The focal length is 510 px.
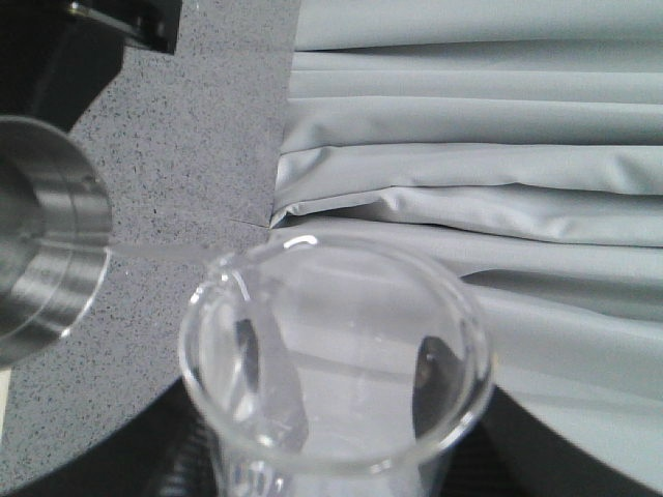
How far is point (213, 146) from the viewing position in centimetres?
43.5

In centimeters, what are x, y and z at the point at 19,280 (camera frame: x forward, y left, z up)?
(10.6, 6.5, -0.9)

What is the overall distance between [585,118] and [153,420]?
0.502 metres

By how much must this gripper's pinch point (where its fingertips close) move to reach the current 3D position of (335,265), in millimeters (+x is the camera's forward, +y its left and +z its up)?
(1, 1, 25)

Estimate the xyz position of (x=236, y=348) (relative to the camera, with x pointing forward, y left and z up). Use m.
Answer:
(0.090, 0.017, -0.020)

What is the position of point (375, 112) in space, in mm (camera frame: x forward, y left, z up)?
(536, -42, 132)

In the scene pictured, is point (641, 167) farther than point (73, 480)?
Yes

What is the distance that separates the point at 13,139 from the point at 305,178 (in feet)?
1.548

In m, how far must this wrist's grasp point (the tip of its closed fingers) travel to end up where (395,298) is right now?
0.022

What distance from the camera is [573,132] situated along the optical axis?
0.491 meters

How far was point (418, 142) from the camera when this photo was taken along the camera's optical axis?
54.7 centimetres

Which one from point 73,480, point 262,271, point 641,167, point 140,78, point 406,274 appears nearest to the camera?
point 73,480

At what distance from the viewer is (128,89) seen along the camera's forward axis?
0.328 meters

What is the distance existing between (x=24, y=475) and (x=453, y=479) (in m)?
0.287

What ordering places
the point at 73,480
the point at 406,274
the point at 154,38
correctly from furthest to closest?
1. the point at 154,38
2. the point at 406,274
3. the point at 73,480

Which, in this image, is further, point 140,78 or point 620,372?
point 620,372

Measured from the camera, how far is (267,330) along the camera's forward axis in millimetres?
100

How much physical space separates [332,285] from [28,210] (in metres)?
0.066

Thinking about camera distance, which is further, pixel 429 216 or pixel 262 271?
pixel 429 216

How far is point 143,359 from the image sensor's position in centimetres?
38.0

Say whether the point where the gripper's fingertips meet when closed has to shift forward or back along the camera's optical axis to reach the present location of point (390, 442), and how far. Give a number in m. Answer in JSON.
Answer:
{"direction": "back", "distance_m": 0.026}

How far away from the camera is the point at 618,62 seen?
51.4cm

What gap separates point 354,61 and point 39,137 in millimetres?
509

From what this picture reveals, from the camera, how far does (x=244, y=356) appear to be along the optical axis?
9.3 cm

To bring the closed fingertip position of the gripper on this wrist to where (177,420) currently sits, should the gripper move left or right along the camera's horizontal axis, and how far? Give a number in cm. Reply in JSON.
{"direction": "left", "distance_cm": 2.5}

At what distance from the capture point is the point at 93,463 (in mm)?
69

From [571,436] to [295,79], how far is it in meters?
0.483
